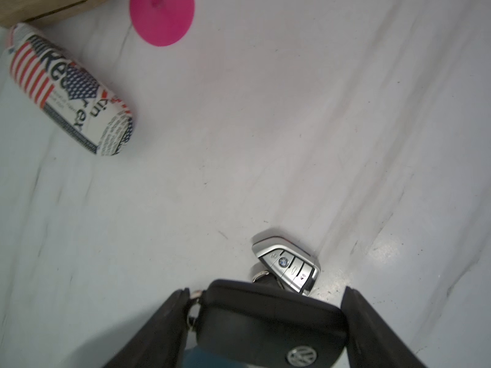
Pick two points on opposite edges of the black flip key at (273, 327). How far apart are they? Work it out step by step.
Real span ≈ 5.9 cm
Edges: (199, 312), (346, 342)
Apparent span = √((346 - 199)² + (342 - 312)²) = 150 px
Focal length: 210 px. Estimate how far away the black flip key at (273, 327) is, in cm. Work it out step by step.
Distance from the camera = focal length · real span / apparent span = 210 · 5.9 / 150 = 8.3 cm
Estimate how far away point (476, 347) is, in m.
0.220
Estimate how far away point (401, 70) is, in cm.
20.8
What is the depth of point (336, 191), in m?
0.221
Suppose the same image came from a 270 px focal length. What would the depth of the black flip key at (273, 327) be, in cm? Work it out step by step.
Distance from the camera = focal length · real span / apparent span = 270 · 5.9 / 150 = 10.6 cm
